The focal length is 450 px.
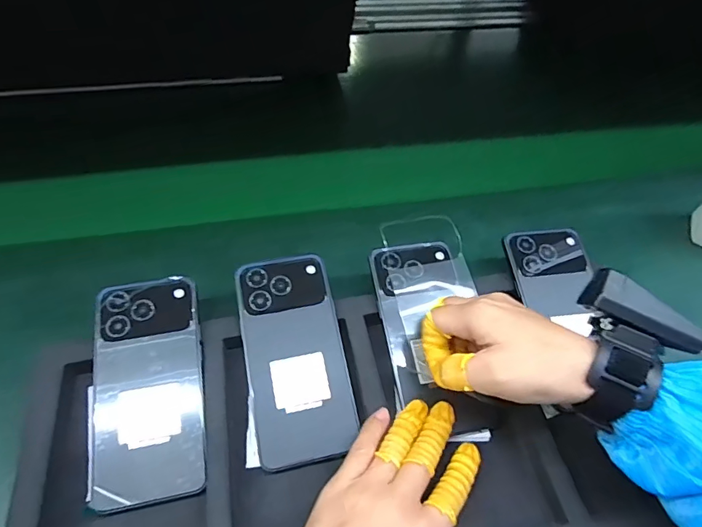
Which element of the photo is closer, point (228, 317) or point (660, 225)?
point (228, 317)

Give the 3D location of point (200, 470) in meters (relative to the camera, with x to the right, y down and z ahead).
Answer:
(-0.103, 0.142, 0.306)

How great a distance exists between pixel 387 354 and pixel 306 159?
347 millimetres

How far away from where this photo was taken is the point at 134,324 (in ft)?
1.122

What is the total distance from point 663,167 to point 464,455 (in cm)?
51.1

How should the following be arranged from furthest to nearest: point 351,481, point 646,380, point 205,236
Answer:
point 205,236
point 351,481
point 646,380

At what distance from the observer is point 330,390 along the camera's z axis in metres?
0.340

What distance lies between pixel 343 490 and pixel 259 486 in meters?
0.072

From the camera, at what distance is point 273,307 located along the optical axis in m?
0.359

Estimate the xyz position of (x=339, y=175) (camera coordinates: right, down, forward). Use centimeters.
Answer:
(-1.5, -12.2, 62.1)

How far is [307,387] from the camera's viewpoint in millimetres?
339

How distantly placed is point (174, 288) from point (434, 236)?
225 millimetres

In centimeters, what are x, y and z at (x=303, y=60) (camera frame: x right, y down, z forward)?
(-6.4, -27.0, 59.2)

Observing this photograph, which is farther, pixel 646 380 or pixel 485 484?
pixel 485 484

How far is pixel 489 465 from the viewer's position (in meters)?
0.337

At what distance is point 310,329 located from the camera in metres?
0.358

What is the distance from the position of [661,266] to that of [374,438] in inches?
14.33

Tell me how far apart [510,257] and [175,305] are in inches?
11.48

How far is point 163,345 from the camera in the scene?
341 millimetres

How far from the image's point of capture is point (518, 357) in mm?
267

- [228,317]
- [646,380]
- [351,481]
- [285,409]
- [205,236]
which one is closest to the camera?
[646,380]

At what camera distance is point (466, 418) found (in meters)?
0.352

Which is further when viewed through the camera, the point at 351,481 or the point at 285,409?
the point at 285,409
